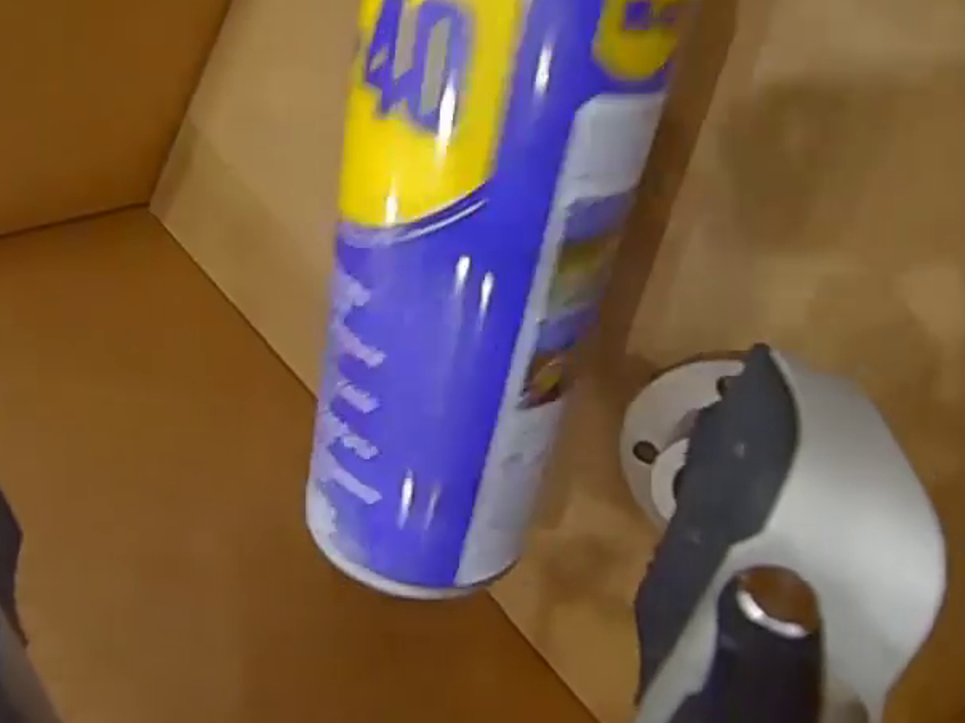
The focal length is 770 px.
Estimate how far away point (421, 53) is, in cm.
13.2
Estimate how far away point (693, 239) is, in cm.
18.4
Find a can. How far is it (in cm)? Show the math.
Position in the image: (492, 194)
Opposite edges: (352, 73), (643, 167)
Apparent size = √((643 − 352)² + (167 − 73)²) = 306 px
Physical size ≈ 5.8 cm
Distance from the camera = focal length × physical size / apparent size = 770 × 5.8 / 306 = 14.6 cm
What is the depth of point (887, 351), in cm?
16.5
